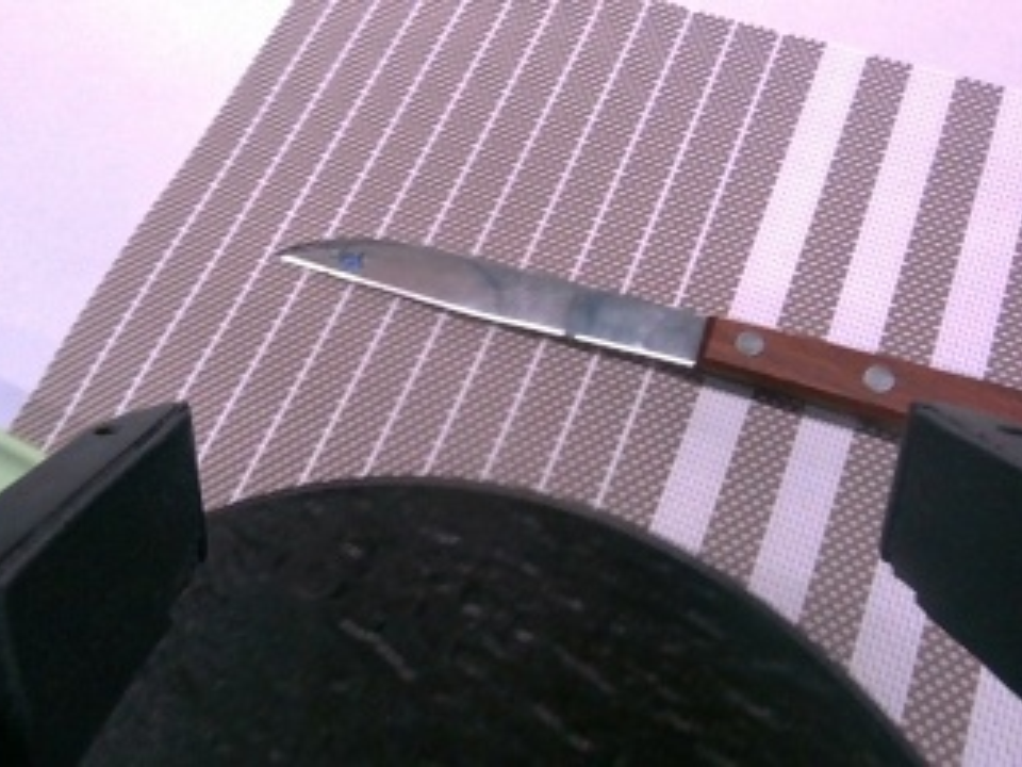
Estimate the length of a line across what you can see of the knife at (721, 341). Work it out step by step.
Physical size ~ 1.3 cm
Edge pixels: (713, 375), (727, 320)
Size in the image = sqrt((727 - 713)**2 + (375 - 320)**2) = 57 px
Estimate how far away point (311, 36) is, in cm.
20.6
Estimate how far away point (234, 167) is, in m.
0.192
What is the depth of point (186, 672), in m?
0.130
